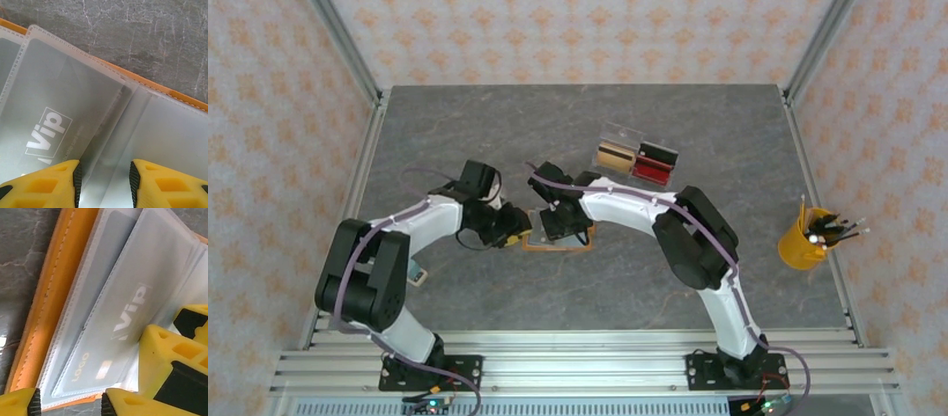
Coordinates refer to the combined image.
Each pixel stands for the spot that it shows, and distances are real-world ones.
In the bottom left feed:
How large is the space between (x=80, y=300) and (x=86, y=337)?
1.9 cm

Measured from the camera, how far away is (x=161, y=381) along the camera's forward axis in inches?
4.55

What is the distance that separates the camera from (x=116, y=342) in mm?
132

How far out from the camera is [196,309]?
0.16m

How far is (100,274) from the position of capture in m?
0.10

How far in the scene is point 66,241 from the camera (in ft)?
0.30

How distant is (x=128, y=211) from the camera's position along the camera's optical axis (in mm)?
99

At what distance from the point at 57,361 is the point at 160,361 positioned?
4.3 cm

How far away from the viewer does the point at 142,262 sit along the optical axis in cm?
11.7

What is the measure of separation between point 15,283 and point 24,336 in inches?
0.83

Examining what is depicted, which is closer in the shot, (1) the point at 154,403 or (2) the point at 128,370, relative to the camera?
(1) the point at 154,403

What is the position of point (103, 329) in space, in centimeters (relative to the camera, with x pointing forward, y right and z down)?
(12.0, -0.1, 0.8)

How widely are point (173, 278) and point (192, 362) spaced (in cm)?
4.7

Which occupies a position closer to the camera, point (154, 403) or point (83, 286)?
point (154, 403)

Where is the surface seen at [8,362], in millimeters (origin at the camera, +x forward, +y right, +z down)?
(107, -40, 22)

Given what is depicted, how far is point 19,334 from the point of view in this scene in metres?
0.10
